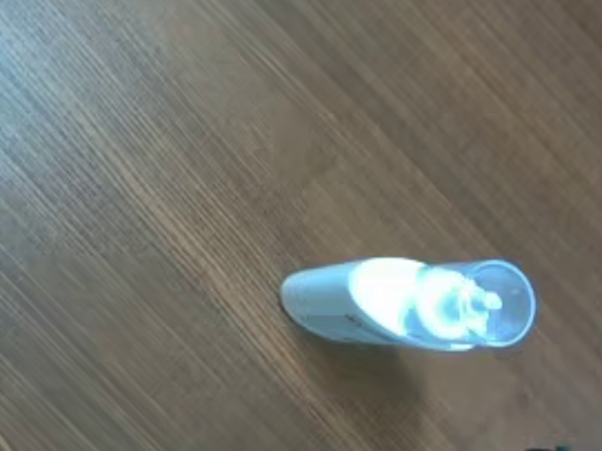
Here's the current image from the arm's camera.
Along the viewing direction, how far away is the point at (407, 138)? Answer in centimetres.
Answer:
Roughly 41.7 centimetres.
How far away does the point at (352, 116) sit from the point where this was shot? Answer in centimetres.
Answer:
Roughly 40.6 centimetres.
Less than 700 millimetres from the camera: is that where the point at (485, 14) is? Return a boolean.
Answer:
True
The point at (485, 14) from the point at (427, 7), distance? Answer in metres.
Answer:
Roughly 0.037 metres.
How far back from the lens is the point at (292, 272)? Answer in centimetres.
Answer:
Roughly 38.2 centimetres.
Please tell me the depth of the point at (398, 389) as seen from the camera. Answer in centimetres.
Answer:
Roughly 39.5 centimetres.
